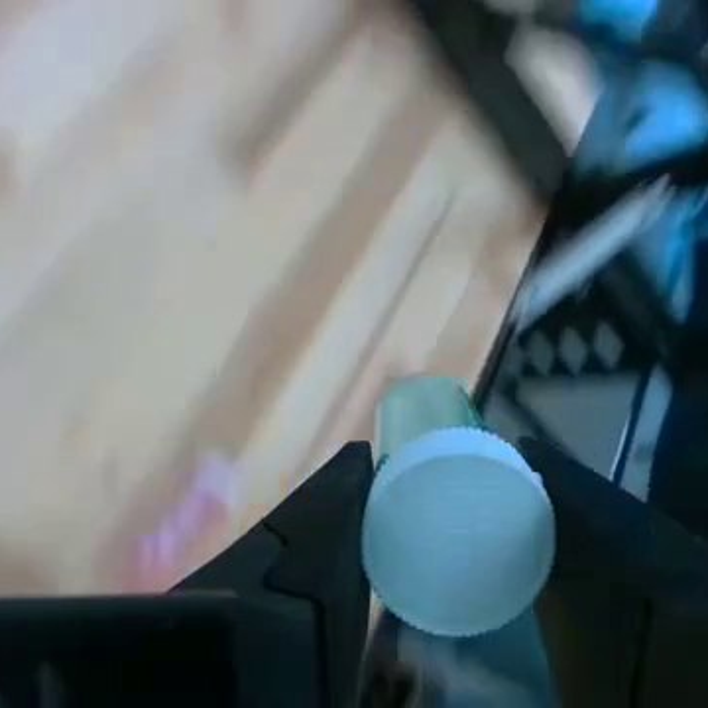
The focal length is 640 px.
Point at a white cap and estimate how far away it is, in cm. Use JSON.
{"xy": [459, 510], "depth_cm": 7.6}
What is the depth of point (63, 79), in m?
0.315
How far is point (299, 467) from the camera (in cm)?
38.5
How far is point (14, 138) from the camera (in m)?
0.297
